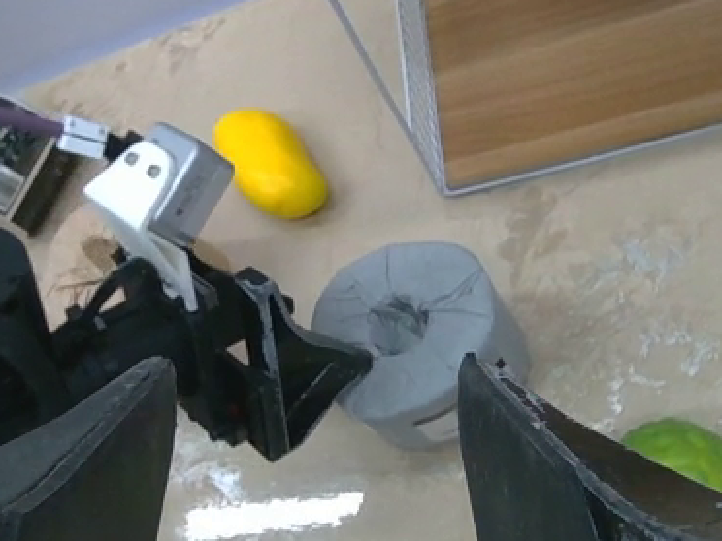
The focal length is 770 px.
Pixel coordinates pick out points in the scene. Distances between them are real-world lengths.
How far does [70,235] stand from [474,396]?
0.473 m

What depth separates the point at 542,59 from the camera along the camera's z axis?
22.86 inches

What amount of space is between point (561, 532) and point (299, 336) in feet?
0.925

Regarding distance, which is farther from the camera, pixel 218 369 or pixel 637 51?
pixel 637 51

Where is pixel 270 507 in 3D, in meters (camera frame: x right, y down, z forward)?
(-0.064, 0.168, 0.535)

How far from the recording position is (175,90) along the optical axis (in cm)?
73.4

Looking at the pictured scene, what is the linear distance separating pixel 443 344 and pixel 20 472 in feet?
1.116

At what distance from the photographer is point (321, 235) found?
1.990 ft

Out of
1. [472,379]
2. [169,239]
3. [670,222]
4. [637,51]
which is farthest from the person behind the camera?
[637,51]

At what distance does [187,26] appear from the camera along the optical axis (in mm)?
763

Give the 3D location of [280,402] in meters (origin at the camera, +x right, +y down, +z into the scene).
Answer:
(-0.038, 0.062, 0.357)

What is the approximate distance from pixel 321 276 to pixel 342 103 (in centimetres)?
15.8

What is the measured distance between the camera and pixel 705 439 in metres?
0.400

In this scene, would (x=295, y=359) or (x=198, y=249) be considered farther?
(x=198, y=249)

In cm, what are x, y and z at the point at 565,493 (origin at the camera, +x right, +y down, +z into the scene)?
(2.3, 2.5, 8.7)

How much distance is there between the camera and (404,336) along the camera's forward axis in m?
0.434

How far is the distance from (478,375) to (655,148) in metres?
0.448

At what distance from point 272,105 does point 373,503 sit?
357 millimetres

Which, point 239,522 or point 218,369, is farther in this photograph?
point 239,522

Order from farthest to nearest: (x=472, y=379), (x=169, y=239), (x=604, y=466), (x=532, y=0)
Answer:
(x=532, y=0) > (x=169, y=239) > (x=472, y=379) > (x=604, y=466)

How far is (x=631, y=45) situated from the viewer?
1.825 feet

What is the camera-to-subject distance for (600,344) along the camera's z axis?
496 millimetres

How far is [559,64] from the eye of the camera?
0.572 meters
